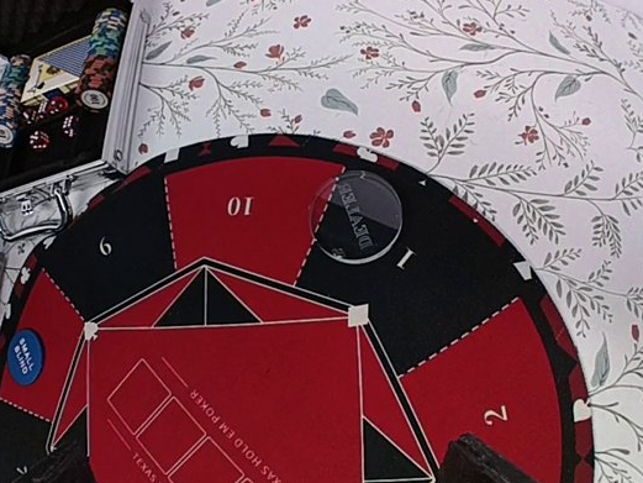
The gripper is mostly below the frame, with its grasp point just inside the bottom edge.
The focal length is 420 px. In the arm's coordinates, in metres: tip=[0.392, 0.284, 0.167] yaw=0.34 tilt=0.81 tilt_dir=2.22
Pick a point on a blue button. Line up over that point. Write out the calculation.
Blue button: at (26, 352)
Going straight down, the gripper lands at: (348, 416)
Offset right in the picture ≈ -0.268 m
Offset up in the picture ≈ 0.044 m
Picture right, in the arm's axes = (cos(yaw), sin(yaw)) = (cos(0.34), sin(0.34)) = (0.943, 0.333)
Picture up, in the arm's axes = (-sin(yaw), cos(yaw)) = (-0.333, 0.943)
Move = offset right × picture right + offset up × picture up = -0.268 × (0.943, 0.333) + 0.044 × (-0.333, 0.943) = (-0.267, -0.048) m
Target = tip + move = (0.392, 0.284) + (-0.267, -0.048) = (0.125, 0.236) m
Length of the move = √((-0.267)² + (-0.048)²) = 0.271 m
Lined up before moving (within 0.02 m)? 0.271 ≥ 0.02, so no
